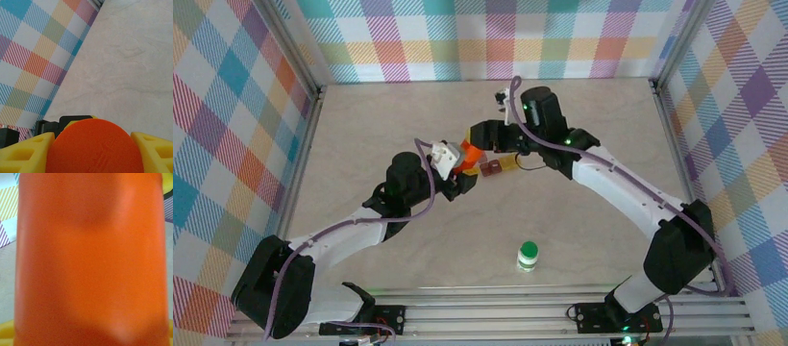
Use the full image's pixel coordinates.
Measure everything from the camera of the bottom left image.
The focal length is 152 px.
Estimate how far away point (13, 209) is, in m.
0.49
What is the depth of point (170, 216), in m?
0.65
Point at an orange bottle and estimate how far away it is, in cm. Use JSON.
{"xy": [91, 265], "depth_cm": 4.9}
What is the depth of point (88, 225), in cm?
5.0
